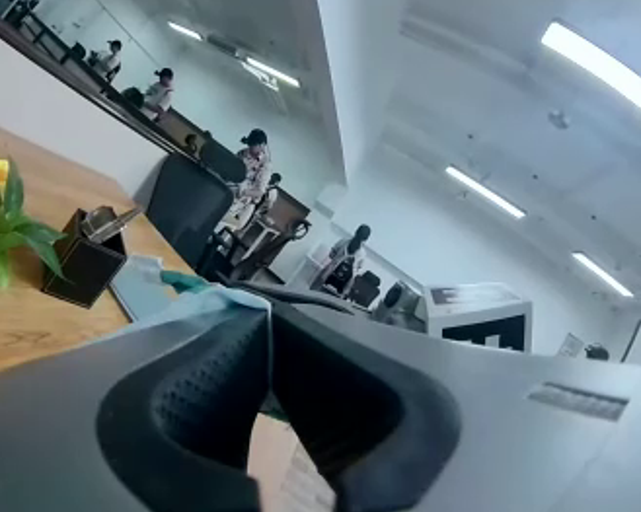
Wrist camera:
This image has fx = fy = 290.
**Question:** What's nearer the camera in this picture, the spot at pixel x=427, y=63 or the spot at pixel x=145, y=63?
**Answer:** the spot at pixel x=427, y=63

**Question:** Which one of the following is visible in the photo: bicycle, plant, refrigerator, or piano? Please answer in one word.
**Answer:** Plant

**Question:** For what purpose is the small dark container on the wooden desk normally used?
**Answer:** Holding pens and stationery

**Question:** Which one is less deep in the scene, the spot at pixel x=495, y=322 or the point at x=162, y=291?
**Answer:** the spot at pixel x=495, y=322

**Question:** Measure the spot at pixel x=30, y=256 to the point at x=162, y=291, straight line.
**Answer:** about 1.0 feet

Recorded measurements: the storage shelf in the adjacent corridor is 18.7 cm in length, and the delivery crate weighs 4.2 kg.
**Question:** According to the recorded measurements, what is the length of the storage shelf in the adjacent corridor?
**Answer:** 18.7 cm

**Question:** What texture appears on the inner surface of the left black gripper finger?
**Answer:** Small raised bumps

